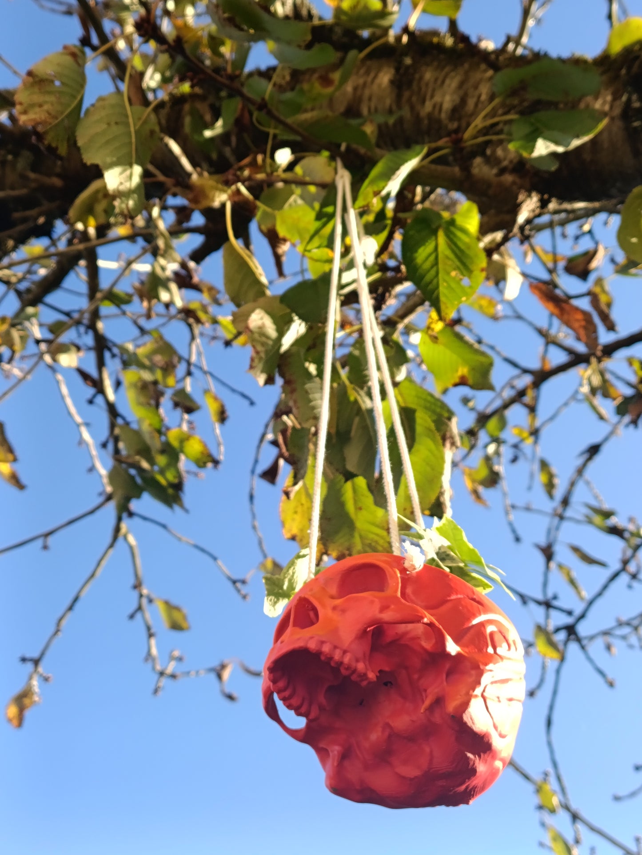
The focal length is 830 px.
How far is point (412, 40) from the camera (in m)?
0.685
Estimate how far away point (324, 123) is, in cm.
56.1
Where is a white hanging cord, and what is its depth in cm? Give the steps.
Position in the image: (325, 382)
Edges: (311, 577), (338, 160)
Apparent size = √((338 − 311)² + (577 − 160)²) = 418 px
True size ≈ 17.9 cm
Depth = focal length × true size ÷ apparent size = 830 × 17.9 ÷ 418 = 35.5 cm
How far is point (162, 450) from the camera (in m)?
0.699
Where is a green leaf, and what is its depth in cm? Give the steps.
Position in the image: (418, 445)
Edges: (413, 381), (425, 512)
Apparent size = √((425 − 413)² + (512 − 381)²) = 132 px
True size ≈ 7.9 cm
Depth = focal length × true size ÷ apparent size = 830 × 7.9 ÷ 132 = 49.7 cm
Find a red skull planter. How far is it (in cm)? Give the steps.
Position in the image: (399, 682)
Edges: (297, 595), (502, 769)
Apparent size = √((502 − 297)² + (769 − 595)²) = 269 px
True size ≈ 10.7 cm
Depth = focal length × true size ÷ apparent size = 830 × 10.7 ÷ 269 = 33.0 cm
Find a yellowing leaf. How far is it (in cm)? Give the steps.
Position in the image: (53, 96)
Edges: (45, 138), (65, 45)
Apparent size = √((65 − 45)² + (138 − 45)²) = 95 px
True size ≈ 6.0 cm
Depth = focal length × true size ÷ apparent size = 830 × 6.0 ÷ 95 = 52.4 cm
